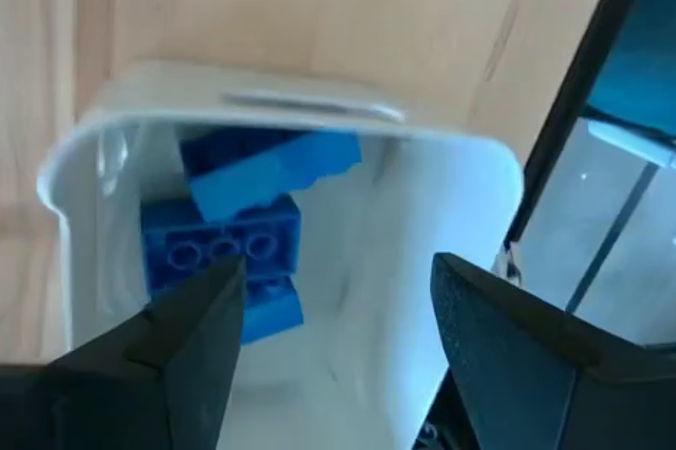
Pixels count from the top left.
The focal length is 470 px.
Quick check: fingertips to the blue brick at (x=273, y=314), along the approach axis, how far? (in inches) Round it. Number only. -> 4
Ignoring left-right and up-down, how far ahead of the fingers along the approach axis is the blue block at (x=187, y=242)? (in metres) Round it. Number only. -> 0.07
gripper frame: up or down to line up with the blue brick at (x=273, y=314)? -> down
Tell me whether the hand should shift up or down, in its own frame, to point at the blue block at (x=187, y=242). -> down
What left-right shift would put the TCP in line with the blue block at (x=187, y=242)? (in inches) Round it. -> left: 2
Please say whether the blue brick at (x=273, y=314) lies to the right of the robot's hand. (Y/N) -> N
